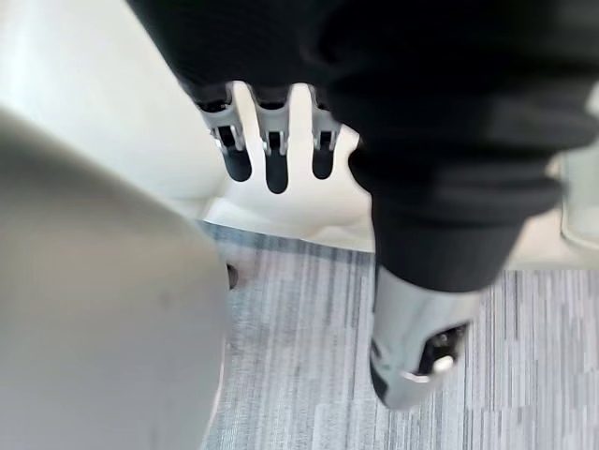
- Point <530, 393> and point <122, 372>: which one is nearer to the camera?
= point <122, 372>
- Can you tell how much farther the camera is from point <287, 393> than from point <78, 416>? I need it in mm.
= 505
- What's the camera-distance offset of point <524, 436> beyond point <49, 209>? I need it in mm.
= 908
- What depth does the camera see point <176, 307> at? I need it in mm.
= 169
- In three-dimensional space, how far apart are point <176, 307> and point <287, 393>? I need it in mm.
= 578
